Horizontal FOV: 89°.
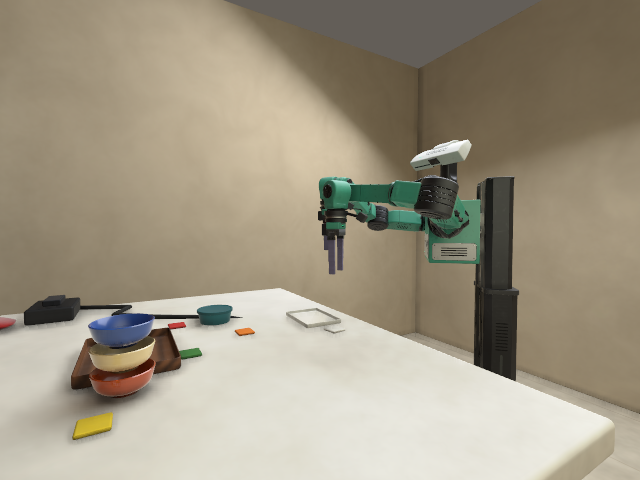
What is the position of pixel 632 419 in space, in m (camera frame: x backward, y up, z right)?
(-1.841, -1.016, 1.769)

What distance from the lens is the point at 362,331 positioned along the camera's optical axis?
100.3 cm

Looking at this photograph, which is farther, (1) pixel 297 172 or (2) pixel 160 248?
(1) pixel 297 172

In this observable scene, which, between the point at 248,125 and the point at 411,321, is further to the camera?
the point at 411,321

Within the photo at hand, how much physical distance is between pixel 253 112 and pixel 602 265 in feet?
8.391

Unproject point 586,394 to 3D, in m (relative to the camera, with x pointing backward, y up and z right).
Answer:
(-2.116, -1.005, 1.734)

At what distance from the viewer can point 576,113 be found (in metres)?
2.136

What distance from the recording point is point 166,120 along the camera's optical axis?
214.7 cm

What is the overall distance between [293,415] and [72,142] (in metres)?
2.131

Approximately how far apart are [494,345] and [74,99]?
97.21 inches

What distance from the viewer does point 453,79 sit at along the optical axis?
9.638 ft

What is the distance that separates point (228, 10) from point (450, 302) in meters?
2.974

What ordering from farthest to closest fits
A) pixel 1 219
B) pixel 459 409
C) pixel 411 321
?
pixel 411 321
pixel 1 219
pixel 459 409

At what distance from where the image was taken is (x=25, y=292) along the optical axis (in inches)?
71.49

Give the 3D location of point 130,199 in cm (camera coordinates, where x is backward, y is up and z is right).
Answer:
(-205.7, 25.6, -119.9)

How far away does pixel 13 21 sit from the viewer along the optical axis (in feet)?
5.765

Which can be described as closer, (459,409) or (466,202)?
(459,409)

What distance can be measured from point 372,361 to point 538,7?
9.429 feet

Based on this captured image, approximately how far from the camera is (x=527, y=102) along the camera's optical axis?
7.864ft

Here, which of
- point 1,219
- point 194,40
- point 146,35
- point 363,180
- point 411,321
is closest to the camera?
point 1,219

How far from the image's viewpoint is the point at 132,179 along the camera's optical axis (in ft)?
6.756

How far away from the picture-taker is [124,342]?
58.9 cm

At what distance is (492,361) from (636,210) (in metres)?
1.610
